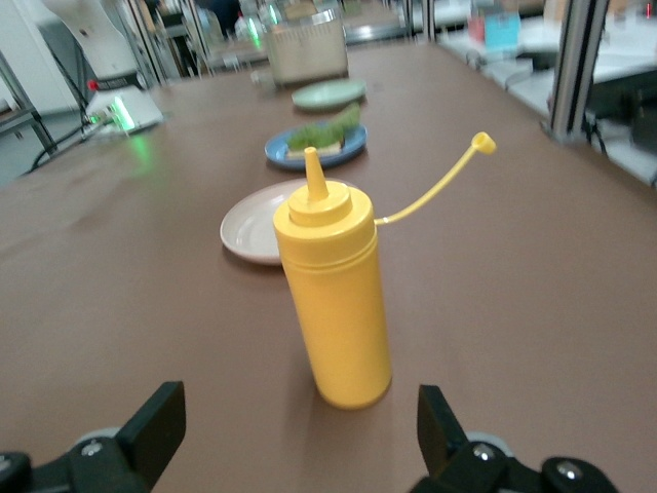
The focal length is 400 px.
What is the fingertip distance to the bottle located at x=324, y=228? Tell me briefly. Straight-line range from the fingertips to the bottle located at x=324, y=228: 3.5 inches.
